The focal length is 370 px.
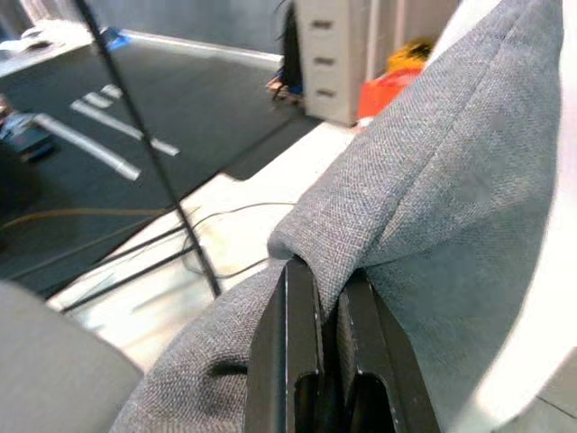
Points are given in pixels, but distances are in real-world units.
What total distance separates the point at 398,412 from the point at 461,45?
0.129m

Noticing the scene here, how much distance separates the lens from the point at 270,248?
0.109 m

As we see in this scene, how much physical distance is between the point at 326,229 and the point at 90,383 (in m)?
0.664

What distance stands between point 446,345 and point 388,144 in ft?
0.229

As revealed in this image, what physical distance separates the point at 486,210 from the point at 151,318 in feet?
3.522

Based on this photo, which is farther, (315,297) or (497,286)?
(497,286)

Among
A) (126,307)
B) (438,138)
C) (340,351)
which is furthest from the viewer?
(126,307)

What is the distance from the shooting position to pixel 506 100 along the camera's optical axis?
0.119m

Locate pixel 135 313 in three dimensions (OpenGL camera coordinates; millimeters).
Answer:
(-440, -294, -1056)

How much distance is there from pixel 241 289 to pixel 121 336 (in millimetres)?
1052

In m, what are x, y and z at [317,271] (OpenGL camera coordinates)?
(0.007, -0.014, -0.085)

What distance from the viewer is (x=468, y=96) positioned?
0.116m

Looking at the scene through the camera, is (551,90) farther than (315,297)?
Yes

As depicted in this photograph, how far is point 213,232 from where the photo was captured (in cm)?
126.5

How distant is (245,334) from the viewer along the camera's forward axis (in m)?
0.091

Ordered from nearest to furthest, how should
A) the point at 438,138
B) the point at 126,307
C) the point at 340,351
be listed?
the point at 340,351 → the point at 438,138 → the point at 126,307

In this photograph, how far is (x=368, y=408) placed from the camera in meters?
0.066

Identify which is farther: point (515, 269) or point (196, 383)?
point (515, 269)

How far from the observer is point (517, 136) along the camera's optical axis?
120 mm

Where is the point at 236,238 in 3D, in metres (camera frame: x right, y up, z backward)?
(-0.173, -0.091, -1.229)

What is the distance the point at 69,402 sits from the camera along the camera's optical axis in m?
0.569

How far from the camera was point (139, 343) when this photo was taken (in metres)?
0.981

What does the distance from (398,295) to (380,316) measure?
0.101ft
